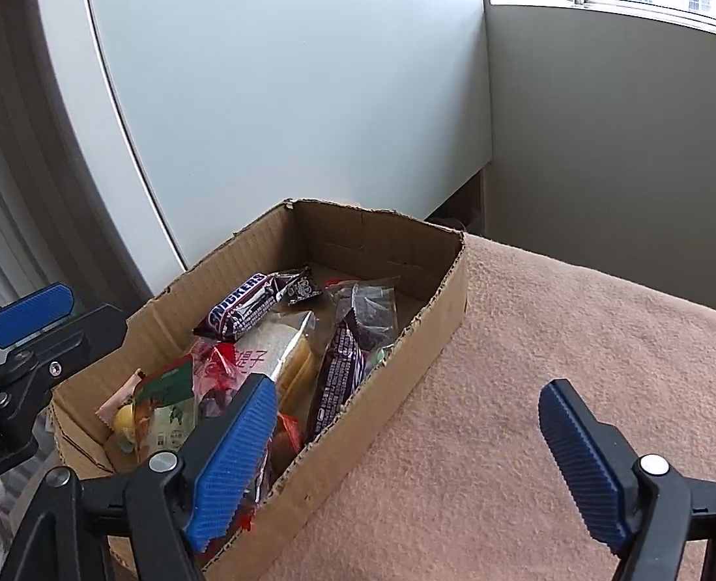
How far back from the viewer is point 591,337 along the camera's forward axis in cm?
23.3

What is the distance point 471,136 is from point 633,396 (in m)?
0.577

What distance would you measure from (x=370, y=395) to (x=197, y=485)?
115 mm

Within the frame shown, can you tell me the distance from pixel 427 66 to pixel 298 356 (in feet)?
1.522

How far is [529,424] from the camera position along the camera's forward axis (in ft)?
0.658

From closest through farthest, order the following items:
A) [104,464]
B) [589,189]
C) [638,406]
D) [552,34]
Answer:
[638,406] → [104,464] → [552,34] → [589,189]

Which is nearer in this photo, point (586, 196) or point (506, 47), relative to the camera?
point (506, 47)

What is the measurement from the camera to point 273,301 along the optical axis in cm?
25.7

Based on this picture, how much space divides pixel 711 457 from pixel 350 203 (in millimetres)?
445

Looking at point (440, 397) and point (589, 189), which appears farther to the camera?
point (589, 189)

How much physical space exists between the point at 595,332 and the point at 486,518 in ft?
0.477

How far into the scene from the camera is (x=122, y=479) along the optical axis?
0.240ft

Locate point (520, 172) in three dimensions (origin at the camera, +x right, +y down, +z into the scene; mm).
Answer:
(316, -232, 717)

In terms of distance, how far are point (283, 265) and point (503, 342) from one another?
190 millimetres

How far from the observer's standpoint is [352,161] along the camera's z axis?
459mm

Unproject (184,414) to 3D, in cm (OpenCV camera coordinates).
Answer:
(-8.6, 6.0, 17.7)

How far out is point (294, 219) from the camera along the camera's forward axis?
334 mm

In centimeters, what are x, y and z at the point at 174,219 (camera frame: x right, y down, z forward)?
(-15.7, -5.8, 31.3)

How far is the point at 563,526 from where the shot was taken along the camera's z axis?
152 millimetres

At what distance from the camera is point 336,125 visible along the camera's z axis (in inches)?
16.52

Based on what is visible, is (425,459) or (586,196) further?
(586,196)

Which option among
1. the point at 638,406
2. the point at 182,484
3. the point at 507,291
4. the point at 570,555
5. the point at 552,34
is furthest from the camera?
the point at 552,34

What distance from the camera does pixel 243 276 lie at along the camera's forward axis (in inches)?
12.23
